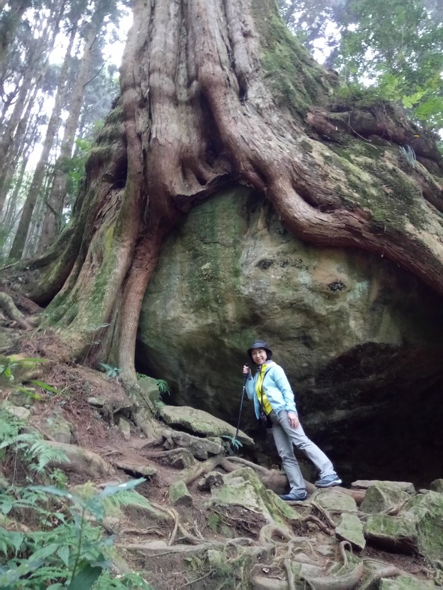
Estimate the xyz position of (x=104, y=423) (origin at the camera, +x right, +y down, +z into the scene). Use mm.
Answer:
(-1187, 1311, 4613)

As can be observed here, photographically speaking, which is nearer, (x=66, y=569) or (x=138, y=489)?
(x=66, y=569)

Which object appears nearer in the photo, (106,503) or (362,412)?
(106,503)

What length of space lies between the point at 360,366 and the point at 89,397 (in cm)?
391

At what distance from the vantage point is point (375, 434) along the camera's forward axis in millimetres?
7723

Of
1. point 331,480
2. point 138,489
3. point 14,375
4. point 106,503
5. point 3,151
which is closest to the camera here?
point 106,503

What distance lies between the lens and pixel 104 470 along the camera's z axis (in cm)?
352

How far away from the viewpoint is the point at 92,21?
15.8m

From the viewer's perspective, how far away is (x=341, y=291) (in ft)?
20.2

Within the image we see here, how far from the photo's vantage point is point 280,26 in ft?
27.2

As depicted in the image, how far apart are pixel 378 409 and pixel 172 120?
5.61 meters

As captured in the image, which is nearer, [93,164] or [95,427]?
[95,427]

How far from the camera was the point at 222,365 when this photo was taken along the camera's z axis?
271 inches

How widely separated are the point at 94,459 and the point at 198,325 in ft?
11.0

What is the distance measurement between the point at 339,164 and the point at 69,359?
444 centimetres

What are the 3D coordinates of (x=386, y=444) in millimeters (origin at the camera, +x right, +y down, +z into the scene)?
(2842, 2574, 7805)

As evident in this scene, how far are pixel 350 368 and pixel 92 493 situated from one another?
4.75 metres

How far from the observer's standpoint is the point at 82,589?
1562 millimetres

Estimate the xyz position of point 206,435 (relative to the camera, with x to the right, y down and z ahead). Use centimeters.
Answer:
(-18, 168, 539)

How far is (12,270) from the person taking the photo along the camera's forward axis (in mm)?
7895

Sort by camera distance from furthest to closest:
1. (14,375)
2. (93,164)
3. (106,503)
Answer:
(93,164), (14,375), (106,503)

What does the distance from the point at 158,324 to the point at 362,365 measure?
3074 millimetres

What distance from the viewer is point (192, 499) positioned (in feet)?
11.6
